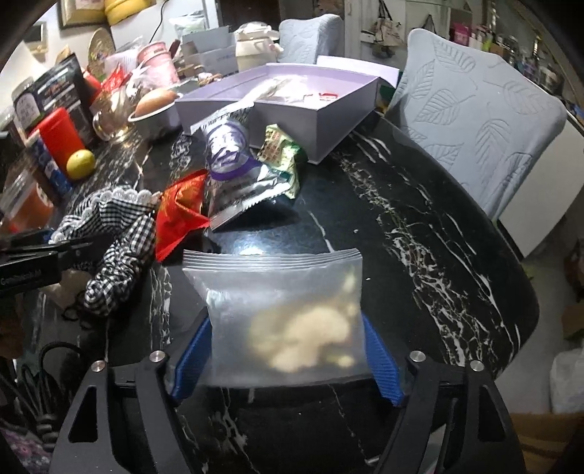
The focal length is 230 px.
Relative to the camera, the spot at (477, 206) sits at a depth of 17 centimetres.
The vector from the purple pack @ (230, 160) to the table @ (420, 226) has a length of 15 centimetres.
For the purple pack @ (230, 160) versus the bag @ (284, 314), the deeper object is the purple pack.
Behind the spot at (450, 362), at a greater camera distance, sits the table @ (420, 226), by 6 centimetres.
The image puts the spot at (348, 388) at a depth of 10 centimetres.
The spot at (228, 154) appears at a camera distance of 15 centimetres.
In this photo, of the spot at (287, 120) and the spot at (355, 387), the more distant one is the spot at (287, 120).
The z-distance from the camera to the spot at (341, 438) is 8 centimetres.
